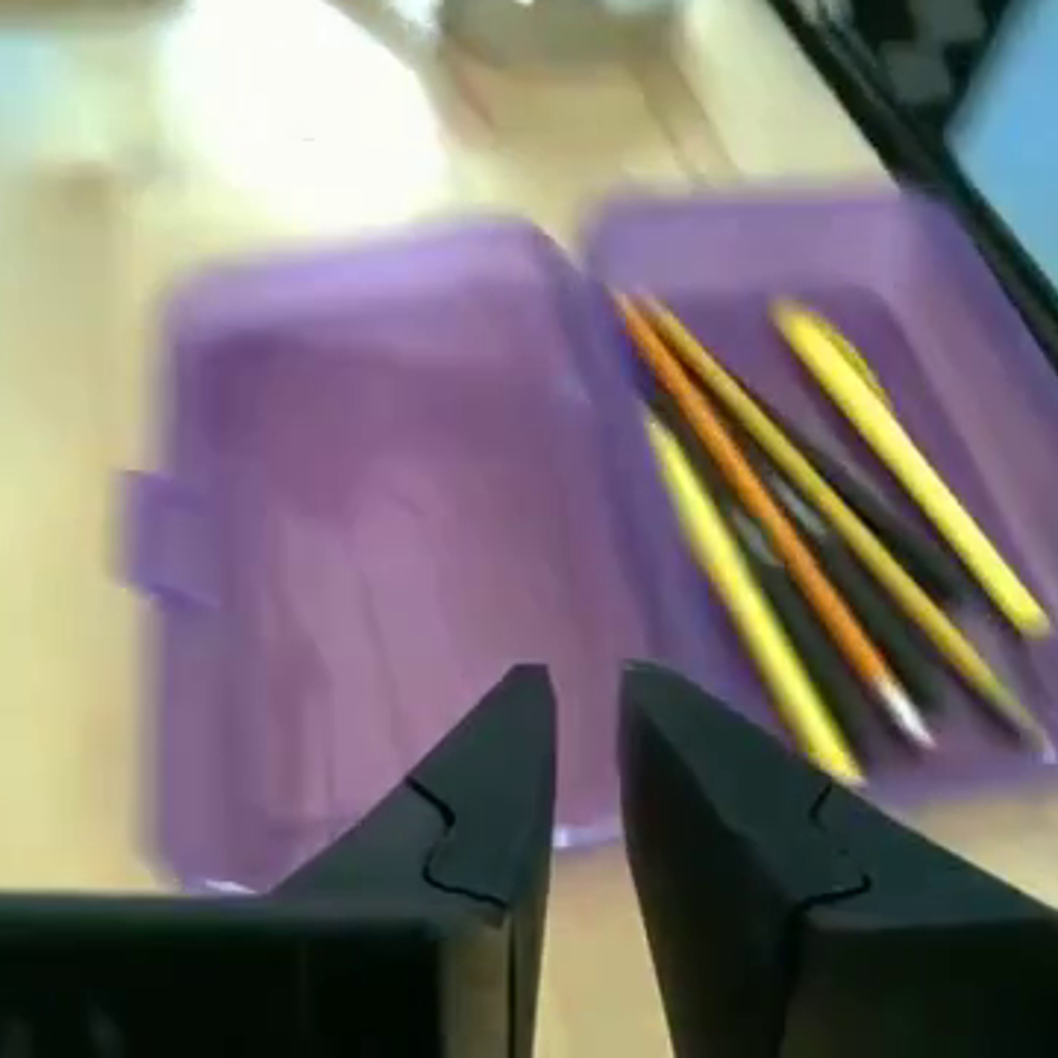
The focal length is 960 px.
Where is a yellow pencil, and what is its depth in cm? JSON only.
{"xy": [818, 342], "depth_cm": 33.1}
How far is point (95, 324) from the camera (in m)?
0.34
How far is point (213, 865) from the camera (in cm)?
23.3
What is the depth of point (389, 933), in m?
0.03
